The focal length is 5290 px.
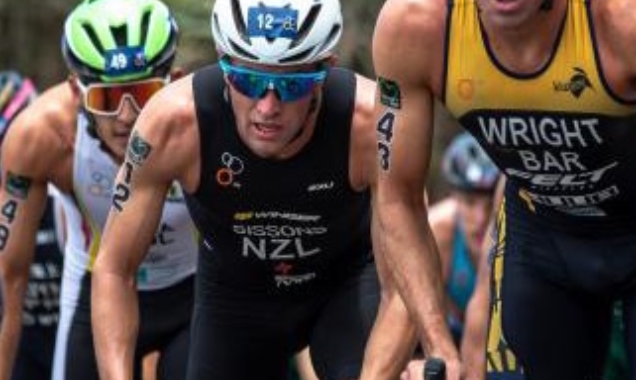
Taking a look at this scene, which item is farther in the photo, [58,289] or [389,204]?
[58,289]

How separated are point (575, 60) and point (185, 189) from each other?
1.98 m

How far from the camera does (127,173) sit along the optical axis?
1584cm

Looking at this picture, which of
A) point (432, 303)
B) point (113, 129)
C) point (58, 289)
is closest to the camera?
point (432, 303)

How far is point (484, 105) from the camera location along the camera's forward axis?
14.7m

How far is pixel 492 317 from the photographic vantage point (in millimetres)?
15616

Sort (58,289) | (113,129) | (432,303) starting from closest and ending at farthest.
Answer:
(432,303) → (113,129) → (58,289)

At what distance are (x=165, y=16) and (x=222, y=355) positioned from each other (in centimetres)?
204

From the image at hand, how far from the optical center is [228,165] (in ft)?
52.1

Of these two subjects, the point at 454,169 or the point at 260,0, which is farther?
the point at 454,169

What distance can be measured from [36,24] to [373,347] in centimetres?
1884

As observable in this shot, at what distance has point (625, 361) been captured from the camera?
15.6 metres

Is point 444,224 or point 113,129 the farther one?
point 444,224

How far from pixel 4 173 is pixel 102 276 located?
2875 millimetres

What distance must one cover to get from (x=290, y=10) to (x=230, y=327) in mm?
1516

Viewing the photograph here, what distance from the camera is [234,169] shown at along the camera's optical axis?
52.1 ft

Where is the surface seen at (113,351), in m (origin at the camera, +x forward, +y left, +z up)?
(15.47, 0.60, -0.47)

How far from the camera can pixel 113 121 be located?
58.0 ft

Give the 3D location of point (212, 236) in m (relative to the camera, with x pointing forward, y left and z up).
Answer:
(16.48, 0.33, -0.15)

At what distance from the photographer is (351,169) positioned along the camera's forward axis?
16.0 meters

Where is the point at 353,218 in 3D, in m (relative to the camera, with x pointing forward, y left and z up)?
(16.37, -0.11, -0.09)

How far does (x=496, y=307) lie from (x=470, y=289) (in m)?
8.26

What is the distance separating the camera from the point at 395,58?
14.9 m
